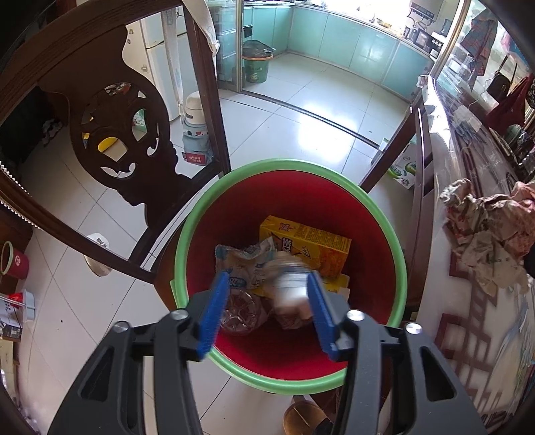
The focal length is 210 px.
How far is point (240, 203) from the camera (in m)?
0.25
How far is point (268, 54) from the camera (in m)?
1.25
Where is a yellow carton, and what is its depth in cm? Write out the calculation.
Location: (324, 251)
Opposite edges: (259, 233), (345, 261)
Span in the image = sqrt((345 - 259)**2 + (261 - 233)**2) = 90 px
Real span ~ 12.8 cm
Depth = focal length * real span / span in the image = 210 * 12.8 / 90 = 29.9 cm
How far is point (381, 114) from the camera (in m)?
1.49
